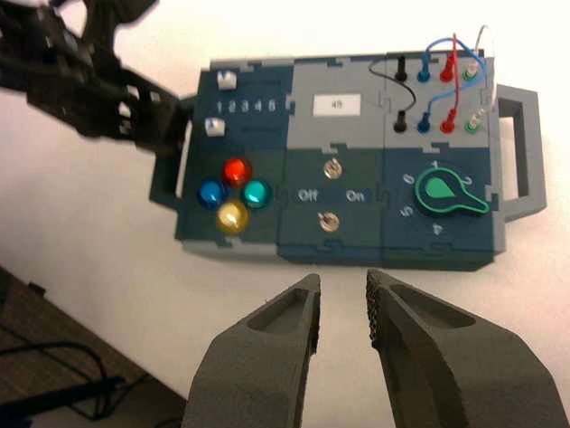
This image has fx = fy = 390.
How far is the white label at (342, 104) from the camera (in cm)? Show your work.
True size ≈ 4.9 cm
Edge pixels: (313, 104), (359, 104)
Size in pixels = 359 - 313 = 46 px
Distance from the camera = focal length × true size / size in pixels = 390 × 4.9 / 46 = 41.5 cm
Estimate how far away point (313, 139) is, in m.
0.394
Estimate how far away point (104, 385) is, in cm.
73.0
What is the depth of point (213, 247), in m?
0.386
